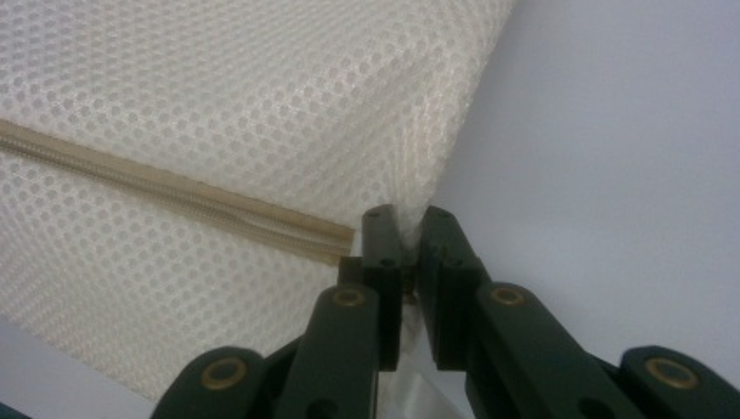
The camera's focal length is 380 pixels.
3D dist the spot at pixel (695, 290) to the spot at pixel (575, 74) (m):
0.09
spatial distance the spot at pixel (367, 151) to the spot at pixel (688, 261) (m):
0.13
closest between the spot at pixel (688, 261) and the spot at pixel (28, 131):
spot at pixel (28, 131)
the spot at pixel (456, 116) depth from viewpoint (m):
0.09
the spot at pixel (575, 74) z distance from camera (m):
0.14
the spot at pixel (695, 290) observed depth (m):
0.14
distance camera to the spot at pixel (271, 341) (m):
0.11
the spot at pixel (367, 151) distance from lens (m):
0.10
